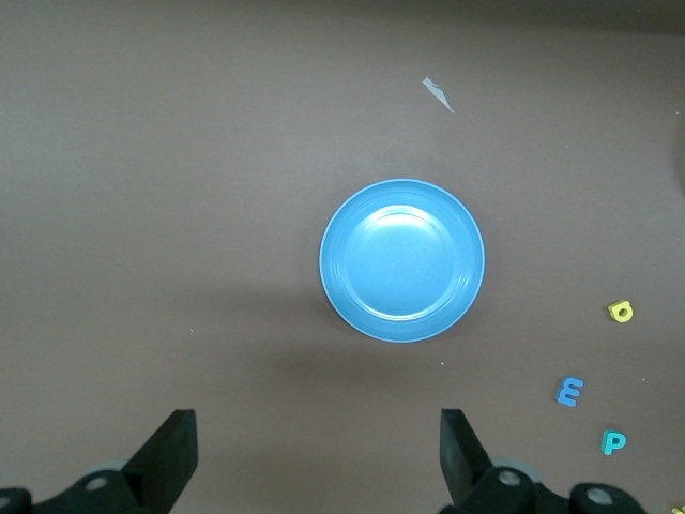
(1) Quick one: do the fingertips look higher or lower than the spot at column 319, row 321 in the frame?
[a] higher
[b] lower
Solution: b
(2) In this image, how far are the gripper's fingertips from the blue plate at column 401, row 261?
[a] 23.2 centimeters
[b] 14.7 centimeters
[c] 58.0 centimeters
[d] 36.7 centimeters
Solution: d
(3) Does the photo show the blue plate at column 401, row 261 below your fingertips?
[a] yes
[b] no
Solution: b
